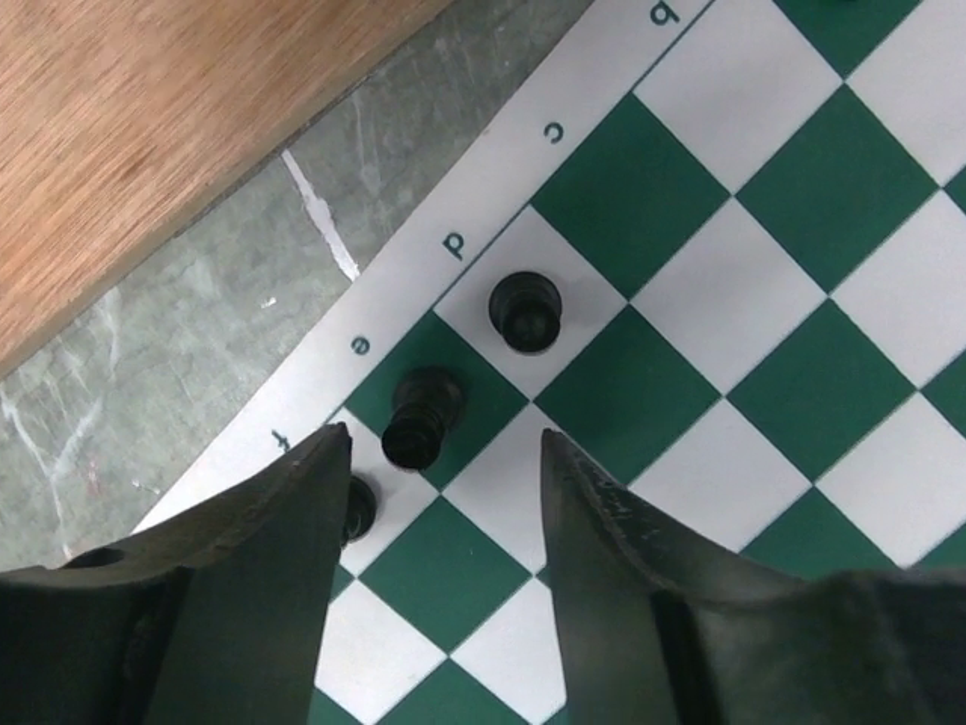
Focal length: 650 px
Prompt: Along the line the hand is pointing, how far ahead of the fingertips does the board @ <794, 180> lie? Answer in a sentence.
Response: In the pointing direction, the distance still to close between the jaws and the board @ <794, 180> is 60 mm.

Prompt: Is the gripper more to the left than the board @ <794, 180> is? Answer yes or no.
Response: Yes.

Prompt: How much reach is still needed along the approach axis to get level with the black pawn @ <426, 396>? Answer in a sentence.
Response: Along where the gripper points, the separation between its tips and the black pawn @ <426, 396> is 13 mm.

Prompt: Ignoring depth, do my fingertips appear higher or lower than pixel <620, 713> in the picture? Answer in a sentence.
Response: In the picture, the fingertips appear higher than pixel <620, 713>.

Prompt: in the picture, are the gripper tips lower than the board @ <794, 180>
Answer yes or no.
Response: Yes.

